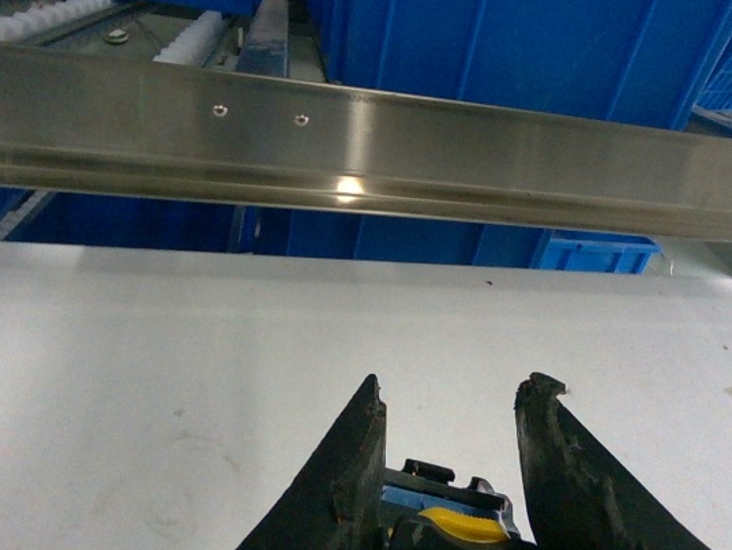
1. In this picture, how far from the camera is the spot at pixel (663, 33)?
(a) 24.2 centimetres
(b) 41.1 centimetres
(c) 14.3 centimetres
(d) 69.7 centimetres
(b) 41.1 centimetres
2. Quick one: depth of the spot at pixel (704, 53)?
(a) 42.4 centimetres
(b) 148.7 centimetres
(c) 22.6 centimetres
(d) 79.4 centimetres
(a) 42.4 centimetres
3. Say how much deeper the spot at pixel (42, 299) sits than the spot at pixel (379, 501).
(a) 34.7 centimetres
(b) 75.4 centimetres
(c) 164.0 centimetres
(a) 34.7 centimetres
4. Which of the spot at pixel (68, 449) and the spot at pixel (513, 124) is at the front, depth-wise?
(a) the spot at pixel (68, 449)
(b) the spot at pixel (513, 124)
(a) the spot at pixel (68, 449)
5. Depth of the spot at pixel (610, 165) from the viewer?
(a) 44.2 centimetres
(b) 92.4 centimetres
(a) 44.2 centimetres
6. Between the spot at pixel (704, 53) and the spot at pixel (42, 299), how far is it?
(a) 56.0 centimetres
(b) 101.9 centimetres
(a) 56.0 centimetres
7. How far do you reckon the spot at pixel (513, 124) is from the spot at pixel (379, 501)?
(a) 8.3 centimetres
(b) 78.4 centimetres
(c) 37.1 centimetres
(d) 17.5 centimetres
(c) 37.1 centimetres
